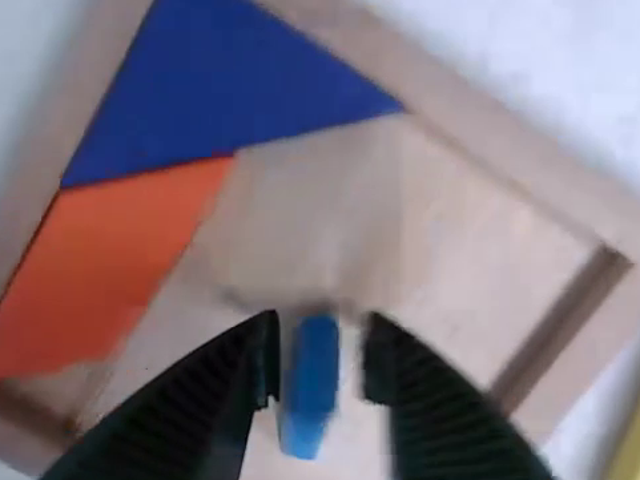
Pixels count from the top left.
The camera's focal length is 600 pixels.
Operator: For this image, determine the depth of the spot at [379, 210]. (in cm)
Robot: 12.4 centimetres
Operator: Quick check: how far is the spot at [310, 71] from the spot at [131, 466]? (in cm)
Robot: 7.2 centimetres
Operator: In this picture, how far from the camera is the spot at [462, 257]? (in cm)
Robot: 12.7 centimetres
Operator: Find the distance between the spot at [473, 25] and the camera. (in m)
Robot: 0.115 metres
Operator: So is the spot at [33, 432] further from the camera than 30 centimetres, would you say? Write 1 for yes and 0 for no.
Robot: 0
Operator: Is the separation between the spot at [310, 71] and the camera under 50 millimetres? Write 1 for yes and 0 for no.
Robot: 0
